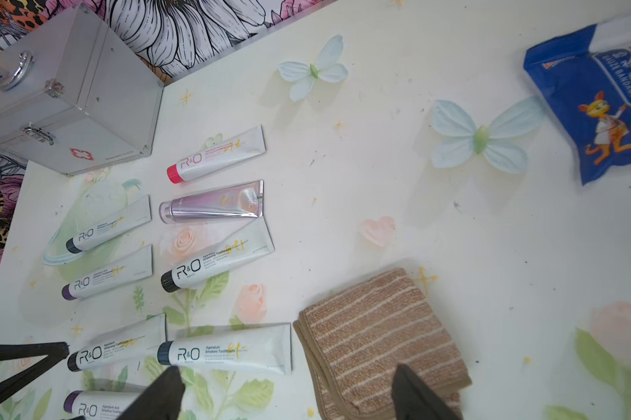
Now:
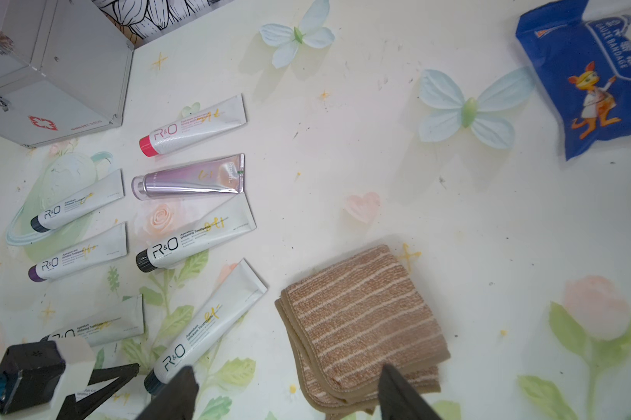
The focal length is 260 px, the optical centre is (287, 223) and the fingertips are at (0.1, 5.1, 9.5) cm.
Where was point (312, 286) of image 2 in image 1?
[329, 308]
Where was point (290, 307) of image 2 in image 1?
[308, 329]
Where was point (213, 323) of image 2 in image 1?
[232, 344]
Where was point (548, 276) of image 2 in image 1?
[572, 302]
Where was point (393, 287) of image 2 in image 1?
[410, 310]
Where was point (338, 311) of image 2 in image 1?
[355, 333]
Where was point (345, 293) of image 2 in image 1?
[363, 315]
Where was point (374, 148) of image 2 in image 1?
[388, 174]
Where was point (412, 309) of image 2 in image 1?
[430, 333]
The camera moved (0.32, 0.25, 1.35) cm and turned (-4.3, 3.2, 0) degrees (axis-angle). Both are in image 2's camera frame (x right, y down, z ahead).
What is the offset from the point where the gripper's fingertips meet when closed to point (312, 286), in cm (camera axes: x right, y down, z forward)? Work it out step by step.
Same point in image 1: (329, 308)
Lens distortion: small
With the camera's turn undone = (329, 308) rotated by (4.3, -3.2, 0) degrees = (313, 286)
Parallax in x = 313 - 312 = 1 px, too small to triangulate
Depth by eye ≈ 26.7 cm
Right of the camera ≈ 2.5 cm
Down from the camera ≈ 6.0 cm
From the fingertips = (right, down, depth) - fingertips = (2.5, 6.0, 26.7) - (0.1, 5.1, 9.5) = (2.4, 0.9, 17.2) cm
Between the fingers? no
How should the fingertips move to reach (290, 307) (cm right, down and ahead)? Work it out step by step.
Same point in image 1: (308, 329)
Lens distortion: small
With the camera's turn undone = (308, 329) rotated by (4.3, -3.2, 0) degrees = (293, 307)
Parallax in x = 293 - 290 = 3 px, too small to triangulate
Depth by eye ≈ 26.7 cm
Right of the camera ≈ 0.3 cm
Down from the camera ≈ 8.0 cm
From the fingertips = (right, down, depth) - fingertips = (0.3, 8.0, 26.7) - (0.1, 5.1, 9.5) = (0.2, 2.9, 17.2) cm
Between the fingers? no
